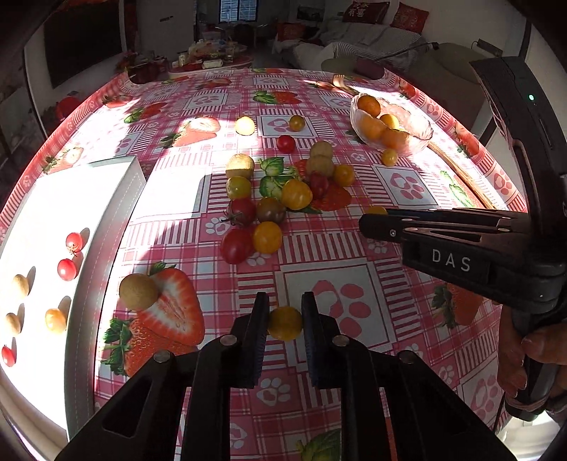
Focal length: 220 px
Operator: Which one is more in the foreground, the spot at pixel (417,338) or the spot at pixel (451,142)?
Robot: The spot at pixel (417,338)
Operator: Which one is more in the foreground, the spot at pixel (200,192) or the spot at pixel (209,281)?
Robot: The spot at pixel (209,281)
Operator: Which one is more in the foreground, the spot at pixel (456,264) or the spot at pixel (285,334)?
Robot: The spot at pixel (456,264)
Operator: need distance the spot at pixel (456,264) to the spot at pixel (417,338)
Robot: ~3.7 inches
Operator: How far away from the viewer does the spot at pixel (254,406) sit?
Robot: ~3.9 inches
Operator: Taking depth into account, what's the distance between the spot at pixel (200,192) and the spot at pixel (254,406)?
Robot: ~6.8 inches
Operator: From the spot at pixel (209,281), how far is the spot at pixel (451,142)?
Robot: ~18.9 inches
